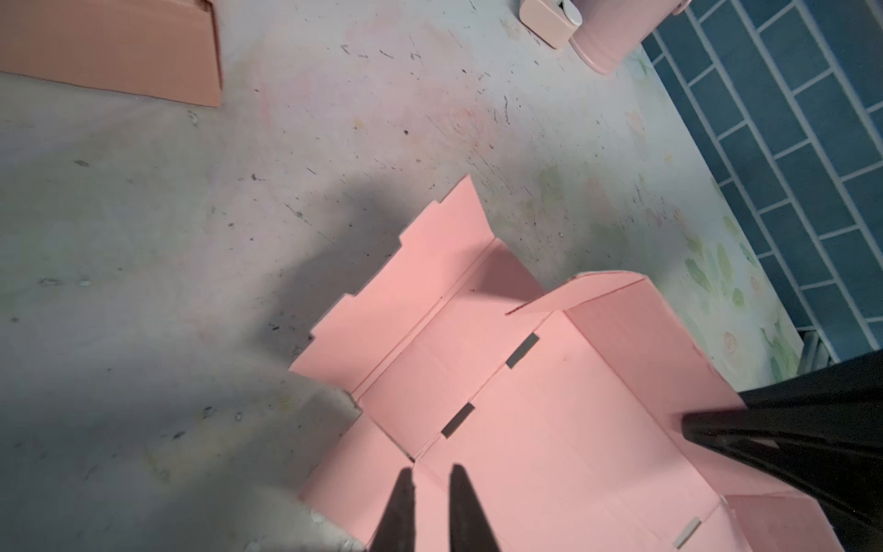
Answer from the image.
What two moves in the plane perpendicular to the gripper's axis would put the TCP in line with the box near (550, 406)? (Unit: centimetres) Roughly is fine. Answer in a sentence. The gripper should go 7 cm to the right and 4 cm down.
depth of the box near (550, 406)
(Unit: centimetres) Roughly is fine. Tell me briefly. It's about 18 cm away.
